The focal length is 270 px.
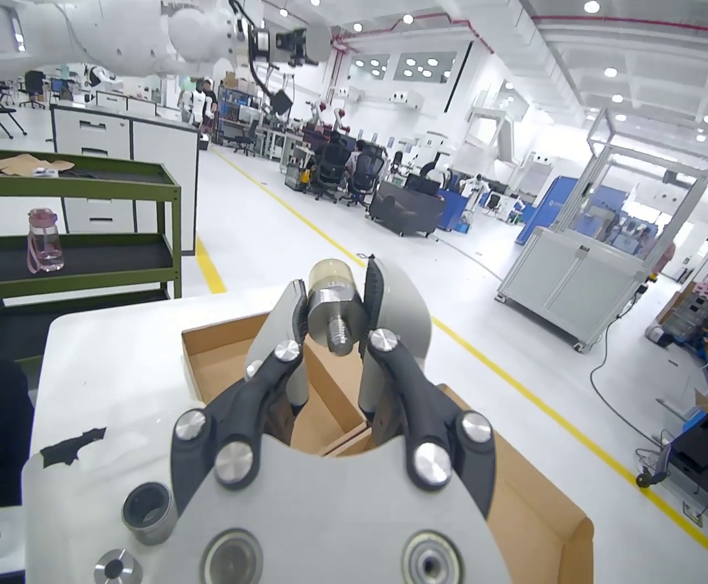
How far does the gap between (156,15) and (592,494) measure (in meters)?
2.040

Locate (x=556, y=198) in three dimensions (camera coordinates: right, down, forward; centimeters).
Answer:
(344.2, -133.5, 411.9)

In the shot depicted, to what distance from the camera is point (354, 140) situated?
390.0 centimetres

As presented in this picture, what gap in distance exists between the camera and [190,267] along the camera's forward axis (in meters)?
1.733

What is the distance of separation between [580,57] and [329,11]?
4.494m

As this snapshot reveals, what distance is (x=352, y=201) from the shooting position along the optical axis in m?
4.219

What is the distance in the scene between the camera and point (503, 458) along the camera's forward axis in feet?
1.547

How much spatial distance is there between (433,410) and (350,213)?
12.452ft

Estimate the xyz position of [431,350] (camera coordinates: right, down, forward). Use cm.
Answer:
(52.3, 42.8, 161.0)

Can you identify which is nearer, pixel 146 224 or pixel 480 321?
pixel 146 224

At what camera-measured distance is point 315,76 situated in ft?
19.625

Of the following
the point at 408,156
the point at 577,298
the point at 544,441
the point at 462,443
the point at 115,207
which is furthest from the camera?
the point at 408,156

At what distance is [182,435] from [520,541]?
545 millimetres

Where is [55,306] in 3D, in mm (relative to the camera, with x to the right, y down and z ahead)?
(-1207, 108, 1022)

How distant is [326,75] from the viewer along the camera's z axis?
6.134 metres

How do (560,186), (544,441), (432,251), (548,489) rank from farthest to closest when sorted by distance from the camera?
(560,186) > (432,251) > (544,441) > (548,489)

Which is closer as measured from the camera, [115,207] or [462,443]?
[462,443]

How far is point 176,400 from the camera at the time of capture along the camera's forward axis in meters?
0.453

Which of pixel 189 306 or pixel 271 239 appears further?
pixel 271 239

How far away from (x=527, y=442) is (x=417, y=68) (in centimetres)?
664.5

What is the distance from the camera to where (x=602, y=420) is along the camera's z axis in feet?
4.687

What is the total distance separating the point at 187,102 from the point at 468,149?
16.371ft

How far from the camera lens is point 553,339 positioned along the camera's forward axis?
6.895 feet
